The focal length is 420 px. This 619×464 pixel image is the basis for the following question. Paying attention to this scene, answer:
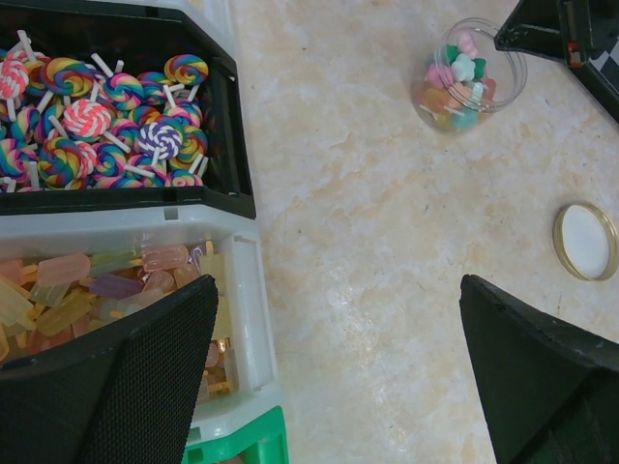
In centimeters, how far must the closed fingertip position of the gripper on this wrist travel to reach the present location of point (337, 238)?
19.0

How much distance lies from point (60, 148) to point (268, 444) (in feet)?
0.694

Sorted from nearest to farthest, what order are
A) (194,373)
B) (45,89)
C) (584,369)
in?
(584,369) < (194,373) < (45,89)

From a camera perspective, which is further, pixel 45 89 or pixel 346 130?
pixel 346 130

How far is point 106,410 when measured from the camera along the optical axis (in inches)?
3.15

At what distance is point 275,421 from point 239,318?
0.066 m

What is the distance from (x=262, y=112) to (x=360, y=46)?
12.3cm

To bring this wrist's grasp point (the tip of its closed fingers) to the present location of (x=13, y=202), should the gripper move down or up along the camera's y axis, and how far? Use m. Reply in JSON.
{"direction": "up", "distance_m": 0.033}

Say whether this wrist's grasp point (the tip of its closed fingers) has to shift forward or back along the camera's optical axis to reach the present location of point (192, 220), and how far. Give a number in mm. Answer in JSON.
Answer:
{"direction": "forward", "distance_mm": 81}

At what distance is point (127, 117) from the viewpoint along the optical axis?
284 mm

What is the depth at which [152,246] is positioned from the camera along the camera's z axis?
0.822 feet

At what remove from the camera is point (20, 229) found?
0.205 meters

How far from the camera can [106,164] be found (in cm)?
26.1

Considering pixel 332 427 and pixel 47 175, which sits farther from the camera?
pixel 332 427

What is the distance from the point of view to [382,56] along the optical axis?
1.290 feet

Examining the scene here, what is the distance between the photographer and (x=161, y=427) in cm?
10.3

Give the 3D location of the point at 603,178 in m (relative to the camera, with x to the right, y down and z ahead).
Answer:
(0.338, -0.062, 0.455)

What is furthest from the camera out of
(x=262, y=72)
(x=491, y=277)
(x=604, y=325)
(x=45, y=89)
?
(x=604, y=325)

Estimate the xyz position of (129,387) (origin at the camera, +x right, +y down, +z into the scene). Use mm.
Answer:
(-37, 32, 88)

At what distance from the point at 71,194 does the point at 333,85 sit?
9.28 inches

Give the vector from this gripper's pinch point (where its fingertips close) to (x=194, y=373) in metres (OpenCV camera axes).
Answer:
(-0.045, 0.023, -0.021)

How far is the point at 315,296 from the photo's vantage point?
1.055 feet

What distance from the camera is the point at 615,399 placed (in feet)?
0.206

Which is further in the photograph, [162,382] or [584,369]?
[162,382]

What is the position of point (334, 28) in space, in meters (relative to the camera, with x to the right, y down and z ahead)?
(0.023, -0.188, 0.383)

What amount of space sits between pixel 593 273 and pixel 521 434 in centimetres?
40.4

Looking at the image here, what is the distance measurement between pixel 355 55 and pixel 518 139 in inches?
7.67
